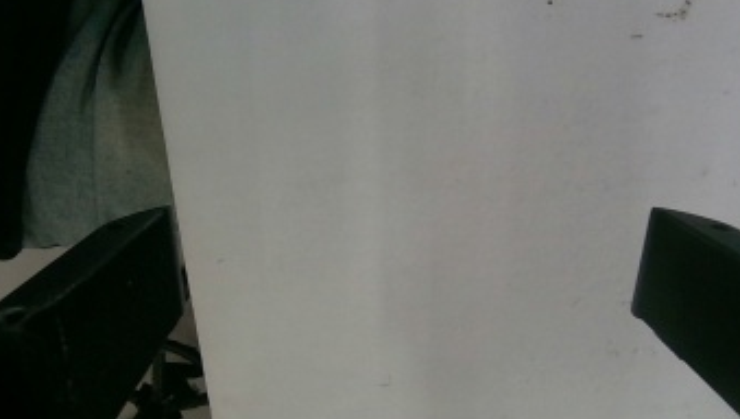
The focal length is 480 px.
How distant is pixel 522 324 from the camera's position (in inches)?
9.57

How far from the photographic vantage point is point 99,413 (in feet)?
0.23

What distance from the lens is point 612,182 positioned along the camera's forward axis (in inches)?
8.83

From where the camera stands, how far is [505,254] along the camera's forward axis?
0.772ft

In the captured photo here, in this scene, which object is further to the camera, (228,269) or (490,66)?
(228,269)

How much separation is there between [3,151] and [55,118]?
39 millimetres

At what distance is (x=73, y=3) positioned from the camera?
0.30 m

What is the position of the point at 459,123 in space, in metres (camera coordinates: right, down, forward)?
(0.042, -0.040, 0.222)

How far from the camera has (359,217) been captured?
0.771 ft

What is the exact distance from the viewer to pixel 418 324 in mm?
246

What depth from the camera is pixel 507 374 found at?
0.25 metres

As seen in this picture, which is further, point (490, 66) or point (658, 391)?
point (658, 391)

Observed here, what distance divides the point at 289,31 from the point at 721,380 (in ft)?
0.66

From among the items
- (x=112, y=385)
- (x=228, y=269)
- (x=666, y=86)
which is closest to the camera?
(x=112, y=385)

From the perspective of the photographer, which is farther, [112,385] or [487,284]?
[487,284]

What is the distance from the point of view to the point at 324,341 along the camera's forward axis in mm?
251

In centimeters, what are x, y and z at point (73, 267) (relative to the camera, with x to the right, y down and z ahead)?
(-4.4, 0.9, 7.0)

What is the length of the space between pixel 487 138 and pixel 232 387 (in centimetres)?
18.9

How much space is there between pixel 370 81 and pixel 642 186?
13.7cm

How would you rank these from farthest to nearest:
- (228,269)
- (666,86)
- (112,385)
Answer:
(228,269) → (666,86) → (112,385)

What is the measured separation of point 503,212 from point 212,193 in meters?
0.14

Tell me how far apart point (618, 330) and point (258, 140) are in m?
0.20

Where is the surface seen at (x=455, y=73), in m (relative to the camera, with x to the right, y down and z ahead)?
(0.039, -0.063, 0.217)
